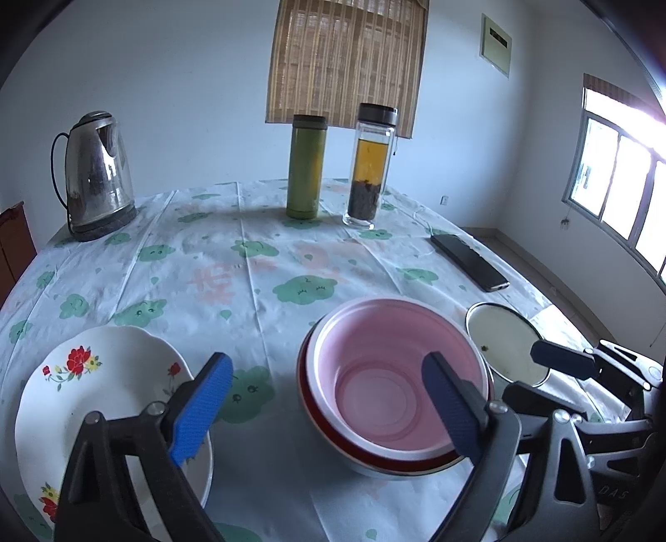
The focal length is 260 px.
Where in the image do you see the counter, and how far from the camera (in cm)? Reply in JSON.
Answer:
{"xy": [249, 267], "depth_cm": 30.3}

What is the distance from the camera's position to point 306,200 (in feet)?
1.41

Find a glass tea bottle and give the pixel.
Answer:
[370, 166]

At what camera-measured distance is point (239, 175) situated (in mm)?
1541

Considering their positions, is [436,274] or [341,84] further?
[341,84]

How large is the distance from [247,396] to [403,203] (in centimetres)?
58.4

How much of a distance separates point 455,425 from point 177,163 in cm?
181.5

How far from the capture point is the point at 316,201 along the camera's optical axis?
0.44m

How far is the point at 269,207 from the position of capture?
47.2 cm

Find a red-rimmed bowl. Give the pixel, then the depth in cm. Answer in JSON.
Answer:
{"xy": [324, 426], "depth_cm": 10.7}

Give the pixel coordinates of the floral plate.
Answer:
(83,395)

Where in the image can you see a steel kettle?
[97, 175]

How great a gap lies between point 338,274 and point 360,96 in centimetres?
180.3

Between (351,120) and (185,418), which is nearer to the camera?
(185,418)

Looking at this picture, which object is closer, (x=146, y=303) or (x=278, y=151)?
(x=146, y=303)

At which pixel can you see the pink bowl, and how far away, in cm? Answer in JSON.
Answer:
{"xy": [391, 375], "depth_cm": 18.7}

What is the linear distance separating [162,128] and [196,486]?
179.1 cm

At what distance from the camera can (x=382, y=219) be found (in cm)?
49.1

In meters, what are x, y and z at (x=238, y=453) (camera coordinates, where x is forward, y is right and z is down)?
(0.136, -0.058, 0.112)

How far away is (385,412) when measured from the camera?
164 mm

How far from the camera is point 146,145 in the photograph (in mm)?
1149

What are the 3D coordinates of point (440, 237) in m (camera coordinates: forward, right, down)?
(0.440, 0.217, -0.091)

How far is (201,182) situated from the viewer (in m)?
1.47
